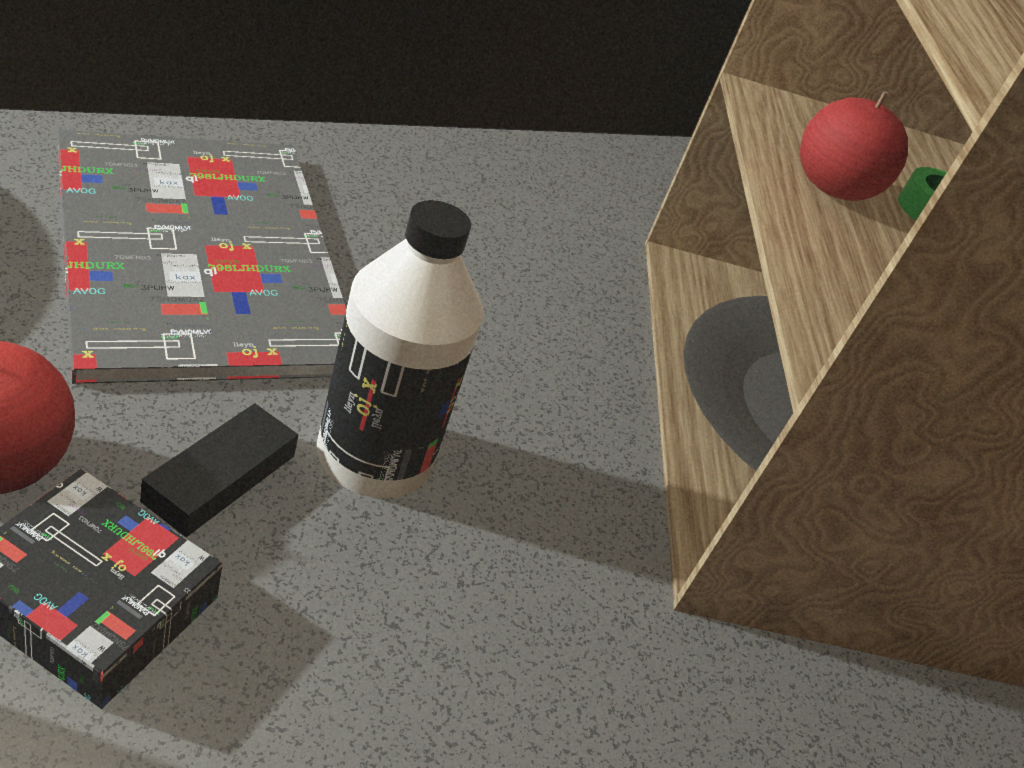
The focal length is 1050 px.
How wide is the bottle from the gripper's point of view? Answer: Approx. 6.6 centimeters
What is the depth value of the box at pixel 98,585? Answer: Approx. 46.8 centimeters
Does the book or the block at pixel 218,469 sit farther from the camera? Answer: The book
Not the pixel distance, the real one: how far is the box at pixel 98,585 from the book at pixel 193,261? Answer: Approx. 26.7 centimeters
